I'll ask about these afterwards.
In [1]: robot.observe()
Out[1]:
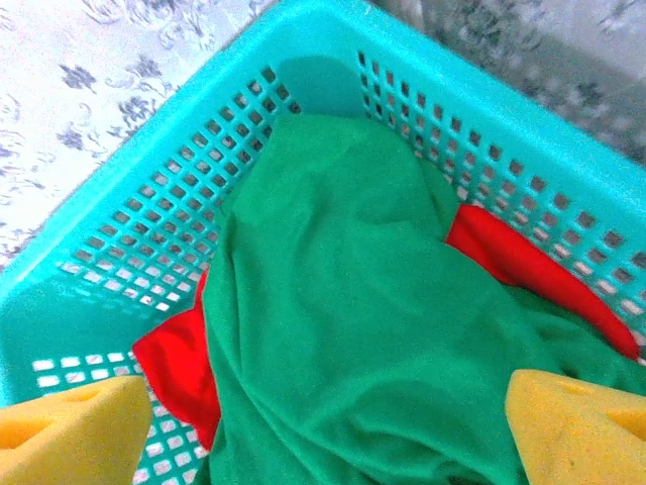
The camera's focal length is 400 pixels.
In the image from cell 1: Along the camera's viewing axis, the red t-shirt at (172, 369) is 0.240 m out.
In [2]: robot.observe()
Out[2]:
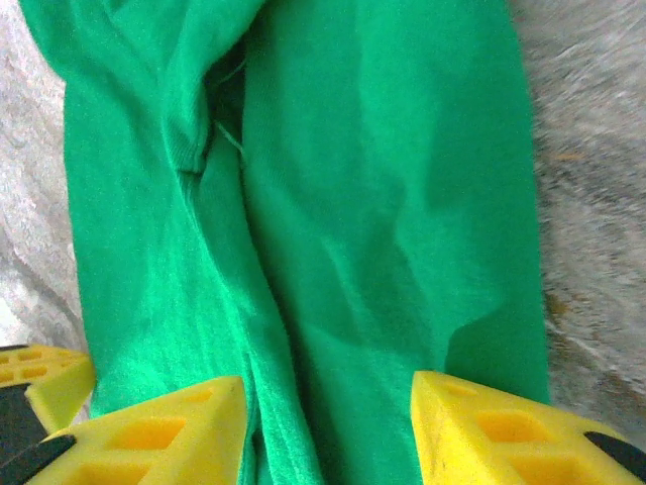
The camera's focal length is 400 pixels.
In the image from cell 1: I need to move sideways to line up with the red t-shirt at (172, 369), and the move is 0.094 m left.
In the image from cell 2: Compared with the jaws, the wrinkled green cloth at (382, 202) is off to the right.
